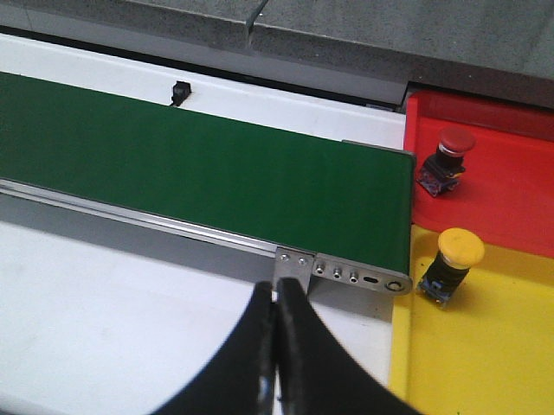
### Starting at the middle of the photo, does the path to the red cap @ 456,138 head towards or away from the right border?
towards

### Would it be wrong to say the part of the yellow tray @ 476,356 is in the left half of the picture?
yes

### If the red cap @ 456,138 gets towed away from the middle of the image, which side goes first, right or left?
right

